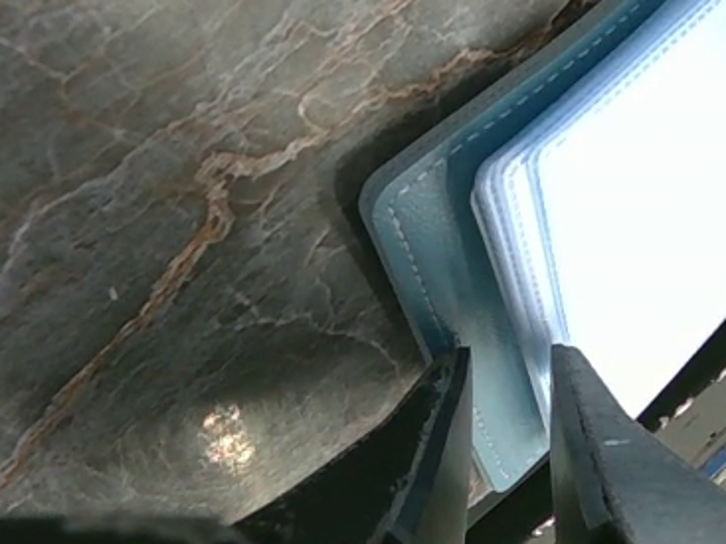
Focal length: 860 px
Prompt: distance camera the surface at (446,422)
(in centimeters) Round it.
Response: 11 centimetres

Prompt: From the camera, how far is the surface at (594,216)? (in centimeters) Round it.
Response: 13 centimetres

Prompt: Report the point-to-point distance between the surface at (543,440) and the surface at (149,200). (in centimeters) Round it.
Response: 10 centimetres

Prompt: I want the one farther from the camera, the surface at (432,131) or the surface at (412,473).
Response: the surface at (432,131)

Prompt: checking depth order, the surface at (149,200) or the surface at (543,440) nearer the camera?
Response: the surface at (149,200)

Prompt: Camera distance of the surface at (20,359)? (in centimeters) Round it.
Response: 10 centimetres

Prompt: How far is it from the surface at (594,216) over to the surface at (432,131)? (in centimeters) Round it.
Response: 3 centimetres

